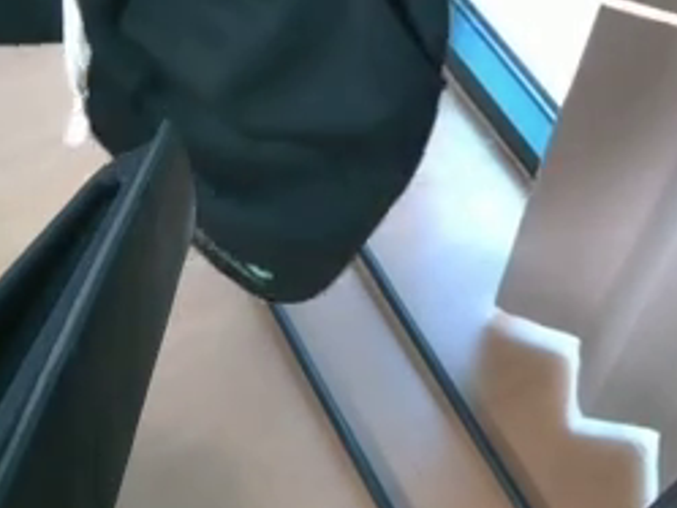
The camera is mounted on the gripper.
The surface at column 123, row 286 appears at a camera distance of 13.2 cm.
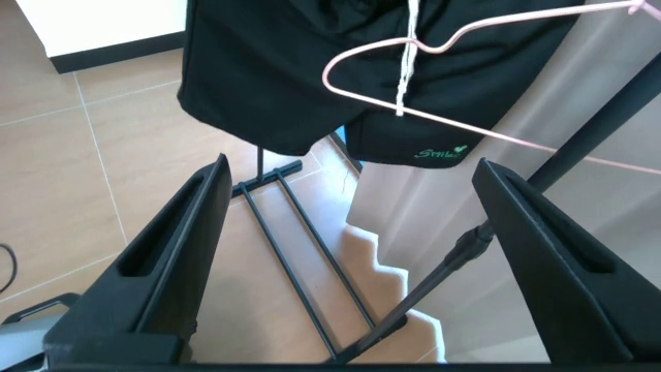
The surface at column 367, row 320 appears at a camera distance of 118.3 cm.
